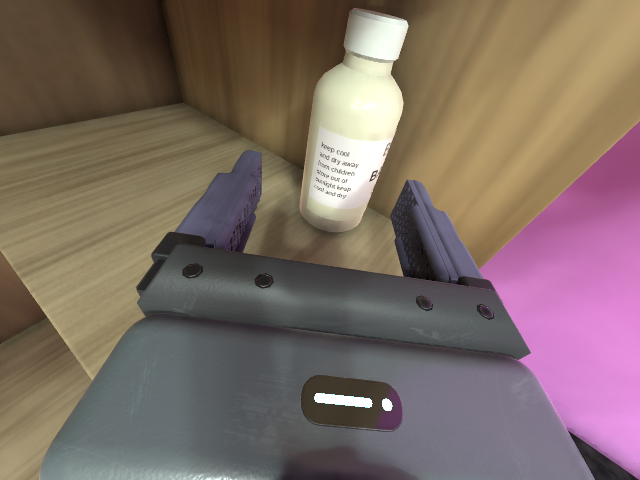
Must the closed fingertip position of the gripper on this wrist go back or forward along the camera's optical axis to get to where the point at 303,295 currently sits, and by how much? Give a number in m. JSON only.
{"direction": "back", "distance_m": 0.089}

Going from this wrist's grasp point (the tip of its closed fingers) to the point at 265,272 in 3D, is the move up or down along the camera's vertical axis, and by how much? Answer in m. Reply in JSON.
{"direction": "down", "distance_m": 0.041}

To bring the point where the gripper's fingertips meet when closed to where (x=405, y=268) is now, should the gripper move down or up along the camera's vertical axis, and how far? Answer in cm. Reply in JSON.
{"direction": "down", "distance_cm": 4.7}

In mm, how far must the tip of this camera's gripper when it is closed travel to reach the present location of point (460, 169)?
121

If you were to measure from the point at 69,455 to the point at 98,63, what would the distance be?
40.8 cm

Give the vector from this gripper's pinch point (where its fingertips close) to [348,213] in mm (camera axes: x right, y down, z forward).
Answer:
(18, 9, 66)

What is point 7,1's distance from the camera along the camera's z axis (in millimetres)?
217

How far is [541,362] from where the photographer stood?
0.740 metres

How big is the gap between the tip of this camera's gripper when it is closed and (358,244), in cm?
9.4

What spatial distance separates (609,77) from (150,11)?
1.444 ft

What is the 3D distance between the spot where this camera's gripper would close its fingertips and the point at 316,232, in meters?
0.087

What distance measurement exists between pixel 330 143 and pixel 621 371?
96.8cm

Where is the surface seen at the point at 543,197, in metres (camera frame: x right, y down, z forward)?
(0.162, -0.031, 0.177)

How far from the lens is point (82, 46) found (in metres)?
0.266

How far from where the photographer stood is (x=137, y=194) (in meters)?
0.228

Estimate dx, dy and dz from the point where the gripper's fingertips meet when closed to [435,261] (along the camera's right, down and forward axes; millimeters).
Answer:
(39, 41, -53)

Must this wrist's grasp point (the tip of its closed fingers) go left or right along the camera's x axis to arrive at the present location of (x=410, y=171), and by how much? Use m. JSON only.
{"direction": "right", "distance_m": 0.077}

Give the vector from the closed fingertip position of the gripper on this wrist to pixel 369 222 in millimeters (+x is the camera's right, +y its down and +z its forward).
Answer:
(45, 14, 105)

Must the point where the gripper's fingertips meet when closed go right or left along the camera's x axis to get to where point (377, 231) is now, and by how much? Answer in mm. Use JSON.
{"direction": "right", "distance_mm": 51}

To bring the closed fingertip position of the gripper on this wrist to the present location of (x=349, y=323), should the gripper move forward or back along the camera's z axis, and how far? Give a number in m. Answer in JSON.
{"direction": "back", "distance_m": 0.092}
